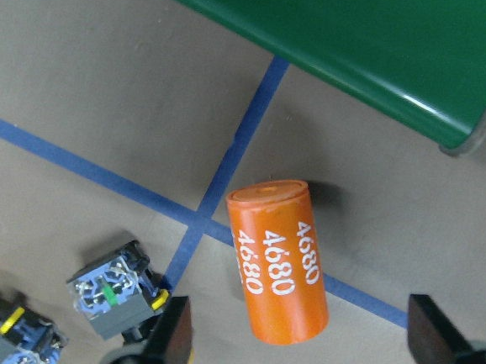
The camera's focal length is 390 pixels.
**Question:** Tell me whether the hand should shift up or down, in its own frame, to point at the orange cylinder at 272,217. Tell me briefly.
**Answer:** Move up.

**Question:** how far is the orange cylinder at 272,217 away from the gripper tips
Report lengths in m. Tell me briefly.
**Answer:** The gap is 0.047 m.

